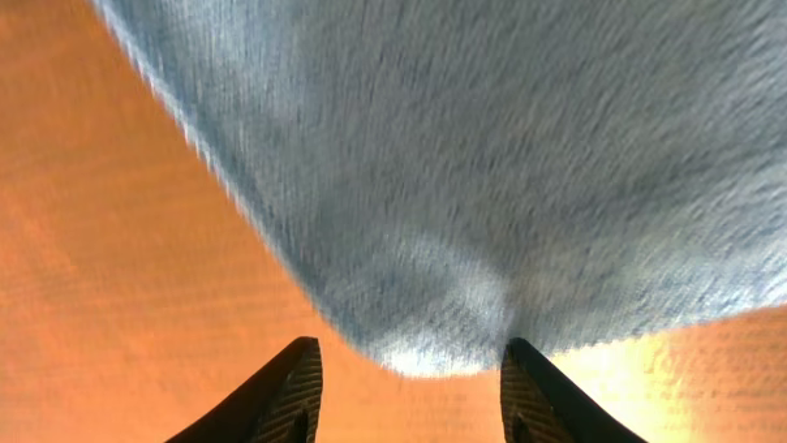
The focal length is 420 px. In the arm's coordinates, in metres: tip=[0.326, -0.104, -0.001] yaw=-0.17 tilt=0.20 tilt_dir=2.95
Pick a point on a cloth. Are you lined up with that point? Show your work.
Cloth: at (510, 150)
Spot straight below the gripper: (409, 336)
Gap right in the image ≈ 0.018 m
Gap up in the image ≈ 0.049 m
Image right, in the arm's axes = (cos(yaw), sin(yaw)) = (cos(-0.17), sin(-0.17)) = (0.986, -0.169)
Image up, in the arm's axes = (-sin(yaw), cos(yaw)) = (0.169, 0.986)
Move = gap right * image right + gap up * image up = 0.018 * (0.986, -0.169) + 0.049 * (0.169, 0.986) = (0.026, 0.045) m
Target = tip + move = (0.326, -0.104) + (0.026, 0.045) = (0.352, -0.059) m
Distance to move = sqrt(0.026^2 + 0.045^2) = 0.052 m
Lined up (within 0.02 m)? 0.052 >= 0.02, so no
